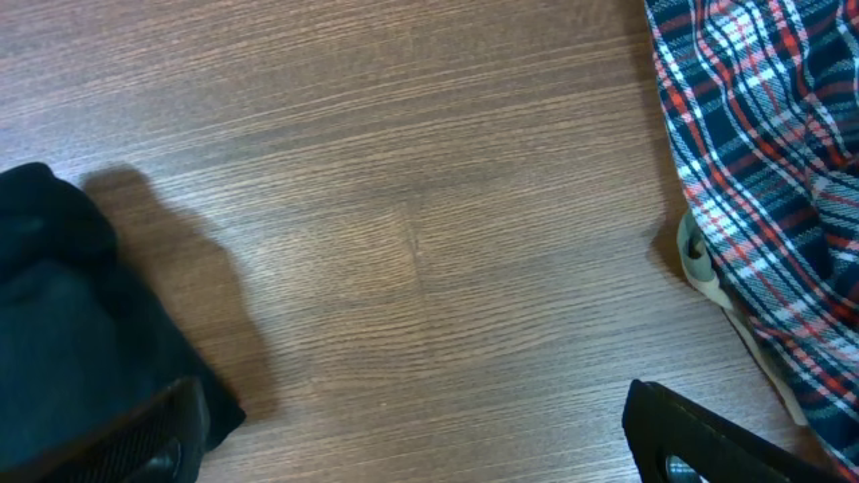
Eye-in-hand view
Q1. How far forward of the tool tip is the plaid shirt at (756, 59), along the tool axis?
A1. Around 19.3 cm to go.

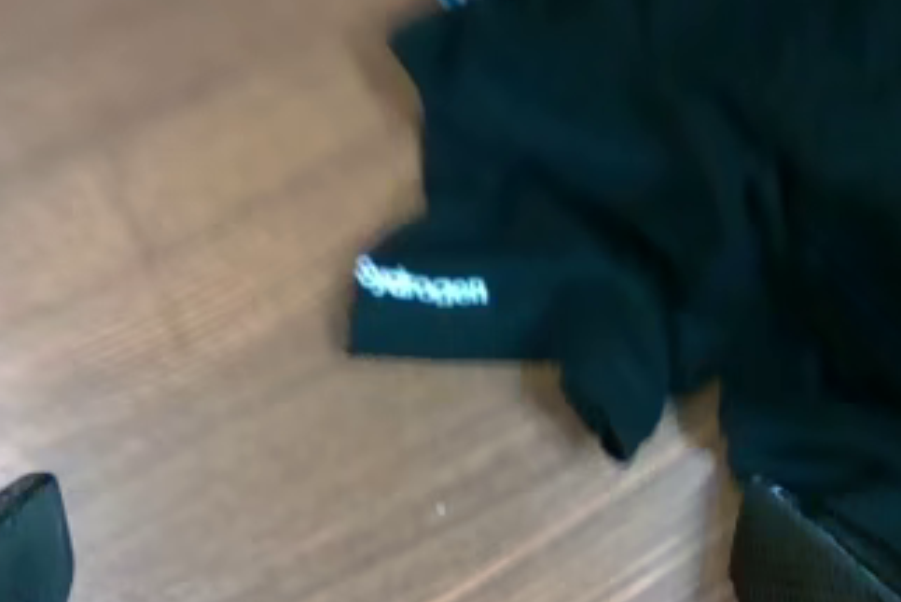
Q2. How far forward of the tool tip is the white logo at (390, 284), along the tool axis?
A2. Around 23.1 cm to go.

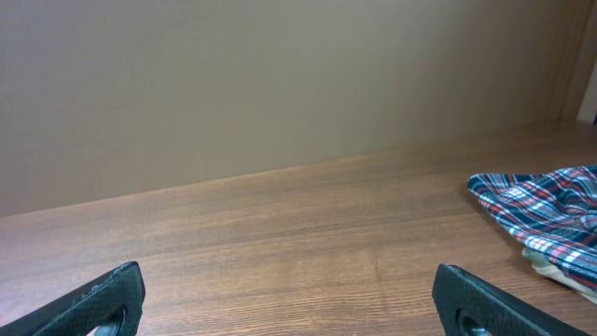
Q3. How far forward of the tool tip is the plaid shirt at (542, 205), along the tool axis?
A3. Around 24.8 cm to go.

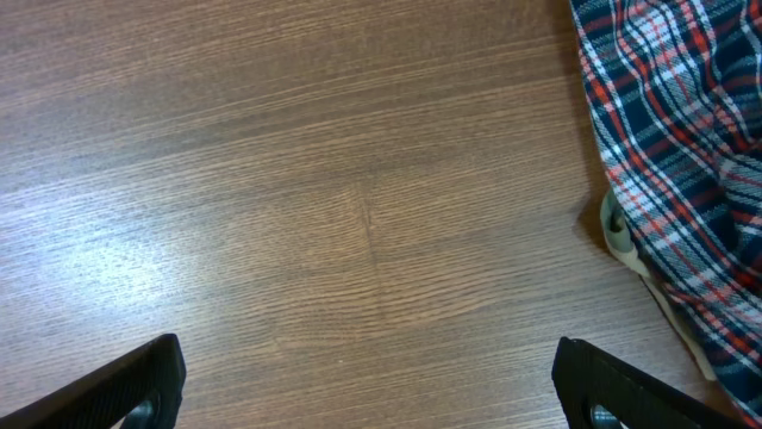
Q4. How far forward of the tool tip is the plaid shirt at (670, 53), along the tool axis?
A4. Around 19.4 cm to go.

